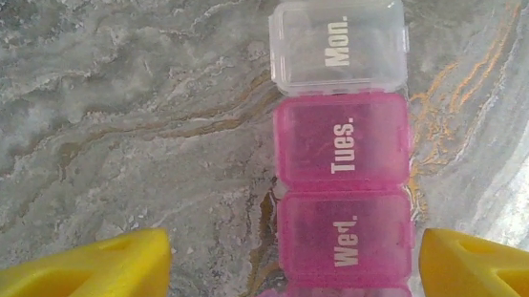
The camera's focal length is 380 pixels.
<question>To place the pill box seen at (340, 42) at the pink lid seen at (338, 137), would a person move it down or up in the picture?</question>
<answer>Down</answer>
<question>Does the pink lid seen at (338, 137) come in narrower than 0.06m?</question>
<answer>Yes</answer>
